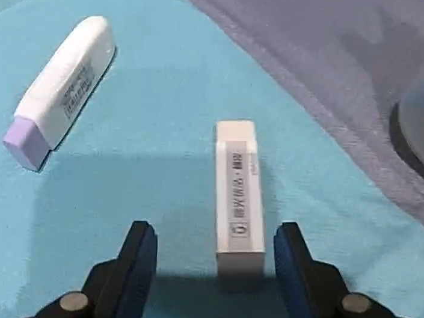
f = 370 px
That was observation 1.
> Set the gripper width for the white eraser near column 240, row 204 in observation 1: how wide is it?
~0.016 m.
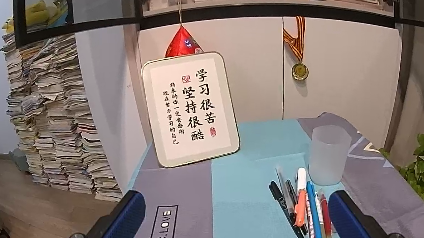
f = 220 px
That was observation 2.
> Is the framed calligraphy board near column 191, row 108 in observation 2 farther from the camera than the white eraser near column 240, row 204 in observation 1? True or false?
True.
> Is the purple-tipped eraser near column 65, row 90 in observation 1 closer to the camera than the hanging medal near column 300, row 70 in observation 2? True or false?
True.
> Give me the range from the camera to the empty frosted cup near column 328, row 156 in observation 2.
~0.358 m.
